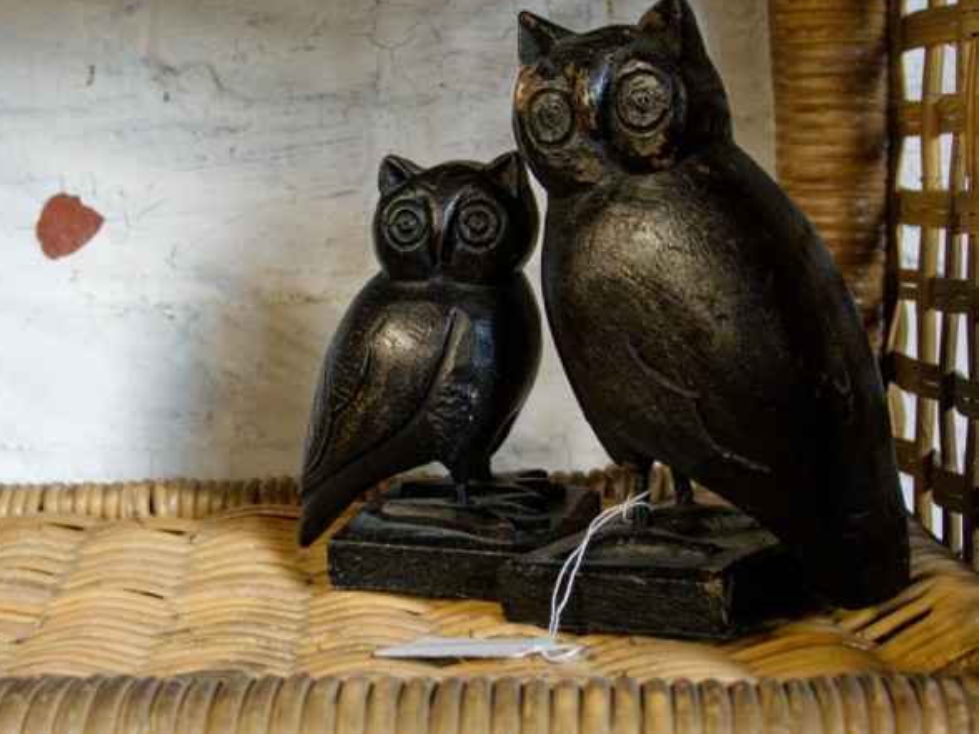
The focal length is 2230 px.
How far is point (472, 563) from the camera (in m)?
0.85
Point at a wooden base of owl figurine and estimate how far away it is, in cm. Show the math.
Pixel: (661, 578)
Opposite edges: (498, 588), (801, 568)
Apparent size = √((801 - 498)² + (588 - 568)²) = 304 px
Real size ≈ 10.9 cm
Depth = focal length × real size / apparent size = 2230 × 10.9 / 304 = 80.0 cm
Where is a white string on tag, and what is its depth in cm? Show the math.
Pixel: (555, 619)
Opposite edges: (382, 656), (648, 506)
Apparent size = √((648 - 382)² + (656 - 506)²) = 305 px
Real size ≈ 10.6 cm
Depth = focal length × real size / apparent size = 2230 × 10.6 / 305 = 77.5 cm
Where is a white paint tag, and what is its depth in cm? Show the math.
Pixel: (483, 649)
Opposite edges: (375, 651), (583, 648)
Apparent size = √((583 - 375)² + (651 - 648)²) = 208 px
Real size ≈ 7.2 cm
Depth = focal length × real size / apparent size = 2230 × 7.2 / 208 = 77.2 cm
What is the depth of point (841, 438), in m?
0.77
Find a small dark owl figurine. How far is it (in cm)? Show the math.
Pixel: (703, 298)
Opposite edges: (528, 14), (868, 603)
Apparent size = √((868 - 528)² + (603 - 14)²) = 680 px
Real size ≈ 23.9 cm
Depth = focal length × real size / apparent size = 2230 × 23.9 / 680 = 78.4 cm
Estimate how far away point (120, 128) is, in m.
1.08
